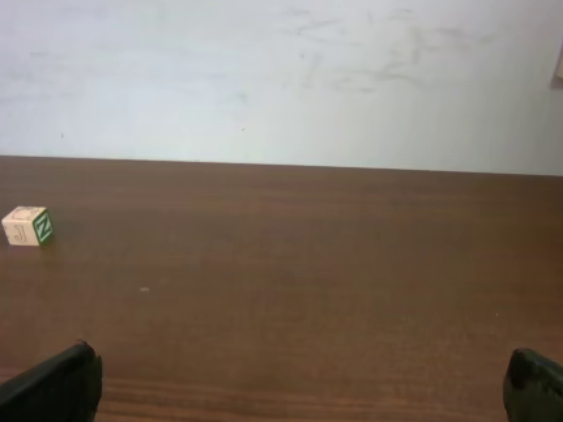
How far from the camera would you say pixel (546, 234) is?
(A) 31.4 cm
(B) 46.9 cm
B
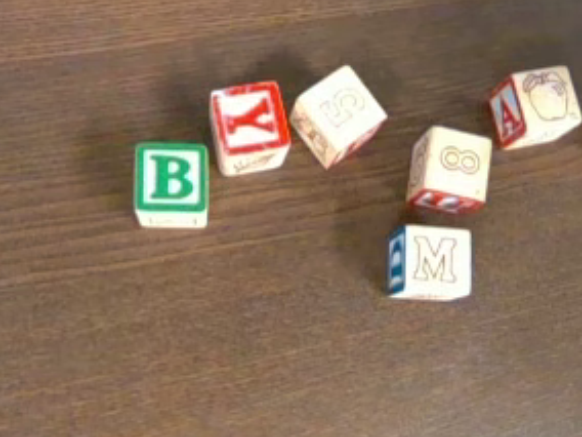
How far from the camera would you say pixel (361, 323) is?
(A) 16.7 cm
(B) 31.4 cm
B
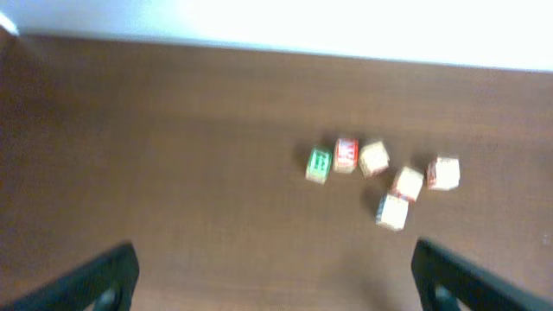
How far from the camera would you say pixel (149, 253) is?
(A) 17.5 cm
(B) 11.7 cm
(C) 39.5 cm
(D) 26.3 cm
C
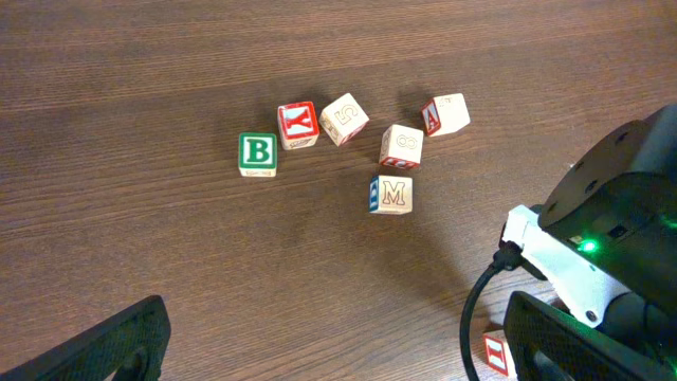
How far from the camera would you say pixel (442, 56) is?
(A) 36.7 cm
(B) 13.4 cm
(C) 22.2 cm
A
